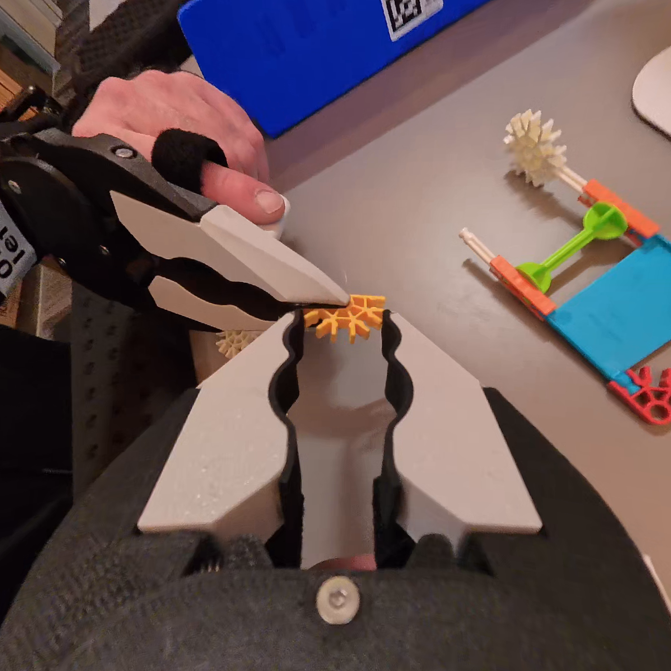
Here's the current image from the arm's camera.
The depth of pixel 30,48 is 311.2 cm.
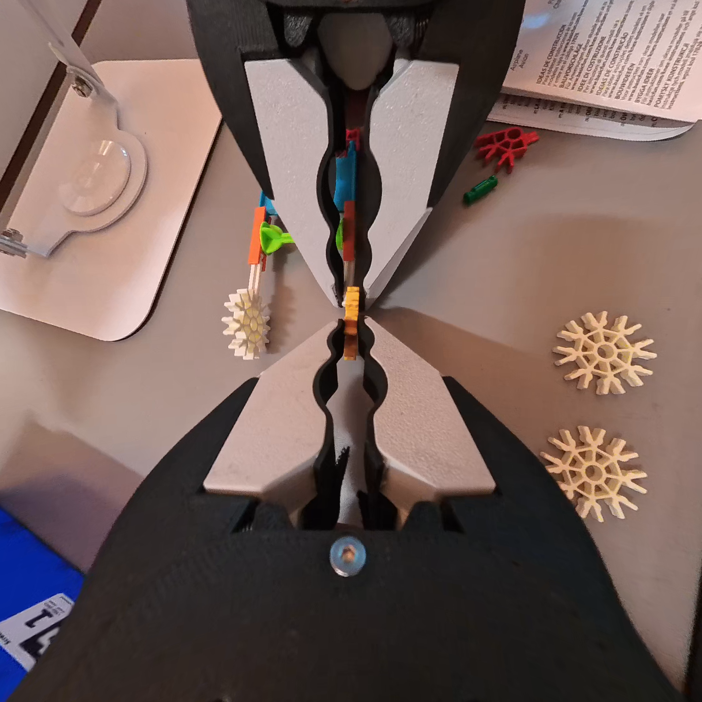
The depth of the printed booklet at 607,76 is 14.3 cm.
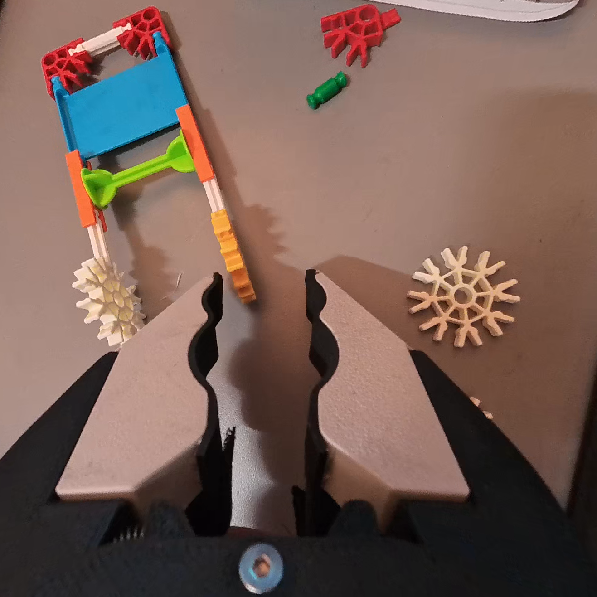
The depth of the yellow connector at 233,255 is 14.2 cm.
